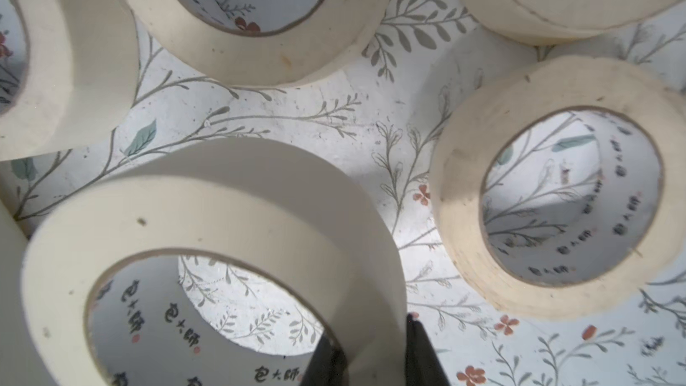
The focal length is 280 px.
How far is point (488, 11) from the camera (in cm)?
12.8
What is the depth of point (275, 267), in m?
0.07
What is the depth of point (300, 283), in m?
0.07
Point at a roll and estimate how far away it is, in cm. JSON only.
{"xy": [569, 175], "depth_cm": 16.2}
